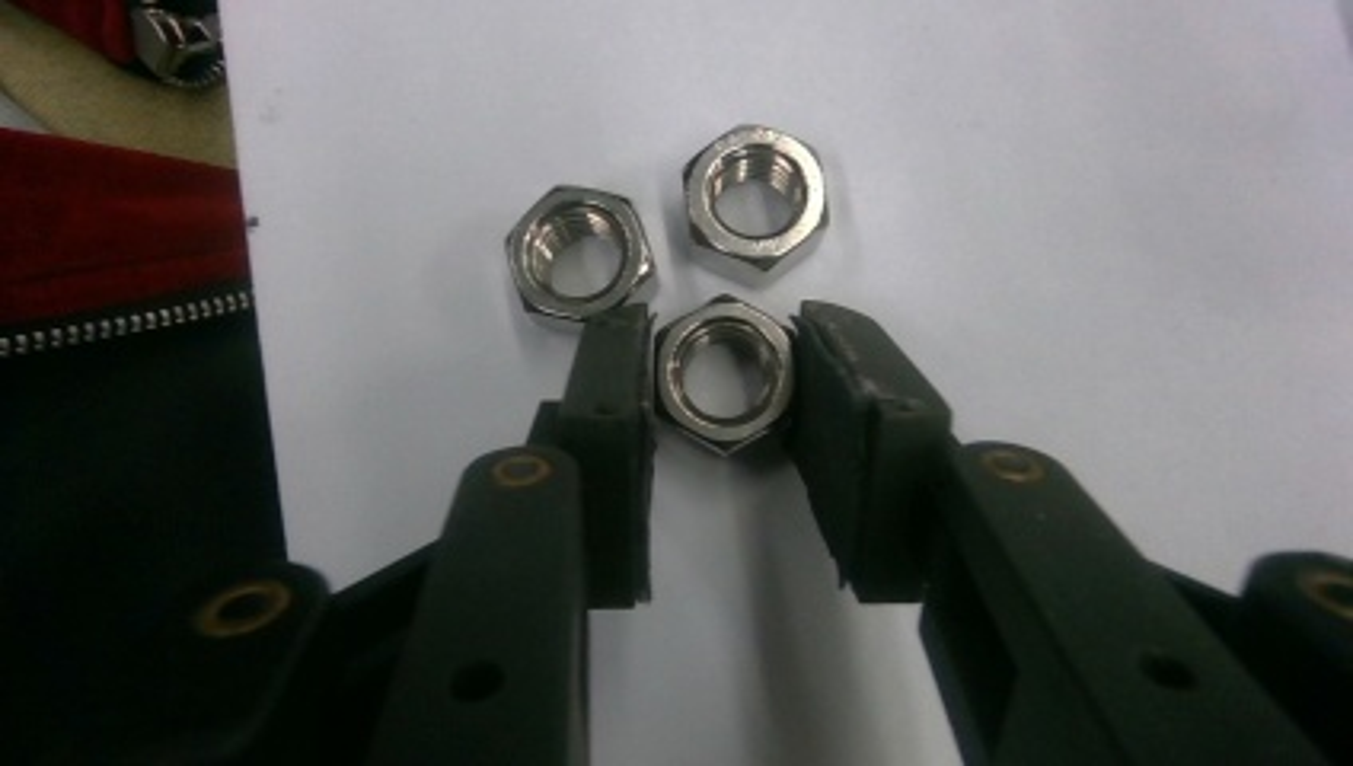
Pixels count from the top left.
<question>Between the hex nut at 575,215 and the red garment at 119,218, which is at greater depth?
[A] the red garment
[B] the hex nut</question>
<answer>[A] the red garment</answer>
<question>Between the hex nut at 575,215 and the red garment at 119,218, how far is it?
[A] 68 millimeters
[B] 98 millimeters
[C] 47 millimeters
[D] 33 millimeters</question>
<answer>[B] 98 millimeters</answer>
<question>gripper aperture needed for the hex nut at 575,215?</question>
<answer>20 millimeters.</answer>
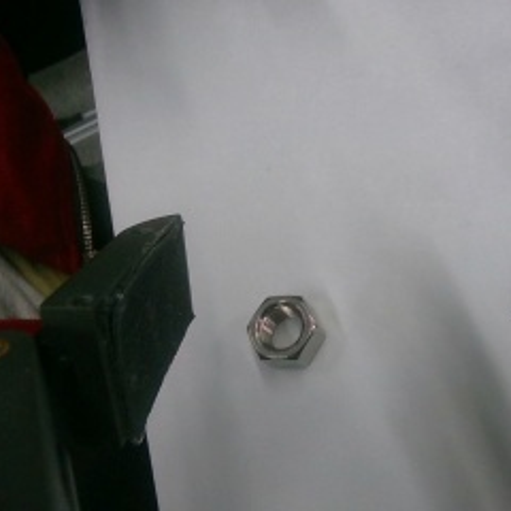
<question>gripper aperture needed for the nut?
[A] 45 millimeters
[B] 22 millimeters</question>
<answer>[B] 22 millimeters</answer>
